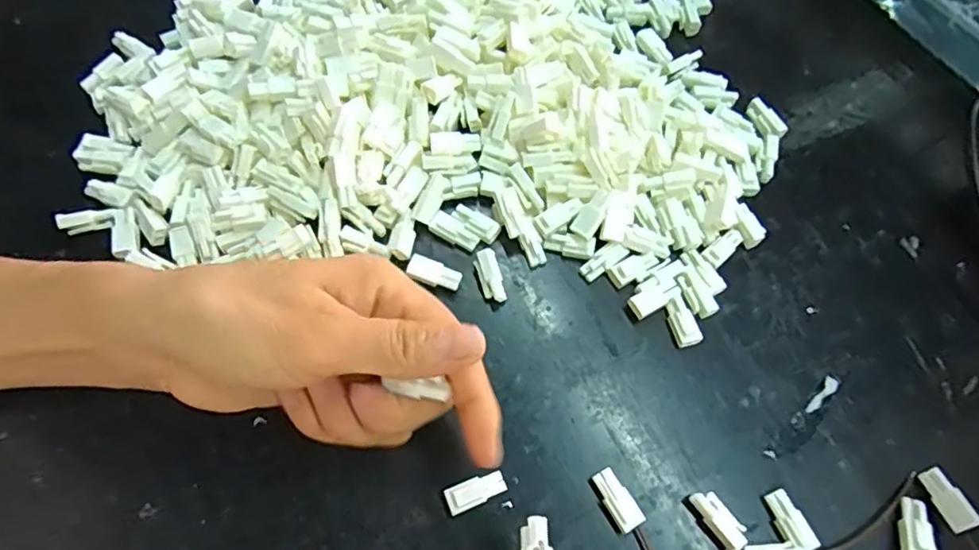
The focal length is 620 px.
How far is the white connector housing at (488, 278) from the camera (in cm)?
29.4
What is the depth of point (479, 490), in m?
0.25
